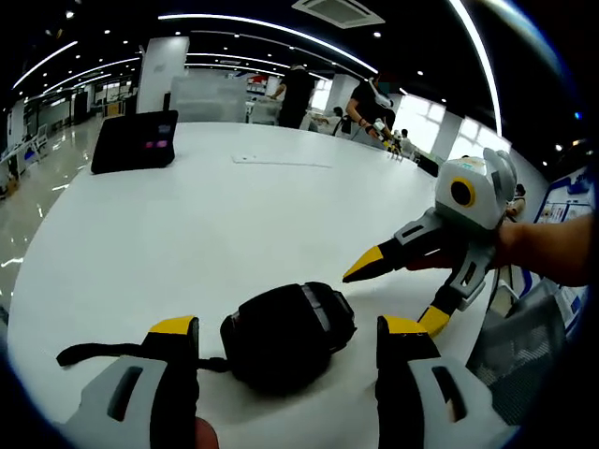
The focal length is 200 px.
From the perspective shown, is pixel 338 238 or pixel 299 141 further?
pixel 299 141

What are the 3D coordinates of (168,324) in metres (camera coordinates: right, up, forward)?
(-0.068, -0.052, 0.081)

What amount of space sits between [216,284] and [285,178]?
31.0cm

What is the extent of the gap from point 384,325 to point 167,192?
1.172 ft

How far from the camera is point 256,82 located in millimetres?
5065

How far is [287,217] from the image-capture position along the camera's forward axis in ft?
1.037

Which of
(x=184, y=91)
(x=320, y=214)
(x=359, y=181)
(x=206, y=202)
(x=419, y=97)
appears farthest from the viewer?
(x=419, y=97)

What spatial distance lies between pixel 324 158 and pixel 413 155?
168.92 inches

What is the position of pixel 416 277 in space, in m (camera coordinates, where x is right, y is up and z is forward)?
(0.197, -0.082, 0.268)

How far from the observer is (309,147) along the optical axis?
2.494 ft

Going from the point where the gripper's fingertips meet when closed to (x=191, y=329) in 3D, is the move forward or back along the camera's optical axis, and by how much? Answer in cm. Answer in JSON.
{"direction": "back", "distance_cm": 3.3}

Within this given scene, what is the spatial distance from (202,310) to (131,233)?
0.156 metres

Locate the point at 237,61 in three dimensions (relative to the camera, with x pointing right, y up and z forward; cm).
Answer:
(-173.6, 502.6, 424.5)

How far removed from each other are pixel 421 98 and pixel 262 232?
6.365 meters

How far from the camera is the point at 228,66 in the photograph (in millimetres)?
4473

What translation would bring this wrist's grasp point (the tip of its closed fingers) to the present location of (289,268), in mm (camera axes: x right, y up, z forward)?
(-9, 9, 115)

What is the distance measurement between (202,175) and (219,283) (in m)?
0.266

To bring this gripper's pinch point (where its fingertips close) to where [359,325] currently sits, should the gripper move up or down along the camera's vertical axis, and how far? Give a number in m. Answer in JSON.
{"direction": "down", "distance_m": 0.047}

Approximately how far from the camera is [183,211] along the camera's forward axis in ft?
0.861

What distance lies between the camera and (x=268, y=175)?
43.0 centimetres

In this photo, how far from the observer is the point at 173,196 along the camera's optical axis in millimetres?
286

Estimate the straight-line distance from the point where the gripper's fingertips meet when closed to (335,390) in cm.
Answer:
8.8

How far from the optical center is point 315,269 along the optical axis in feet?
0.780

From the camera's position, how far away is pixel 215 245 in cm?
22.9

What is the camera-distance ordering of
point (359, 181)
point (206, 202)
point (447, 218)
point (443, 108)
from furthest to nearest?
point (443, 108) > point (359, 181) > point (206, 202) > point (447, 218)

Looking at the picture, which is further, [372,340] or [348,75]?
[348,75]

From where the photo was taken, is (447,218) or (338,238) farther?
(338,238)
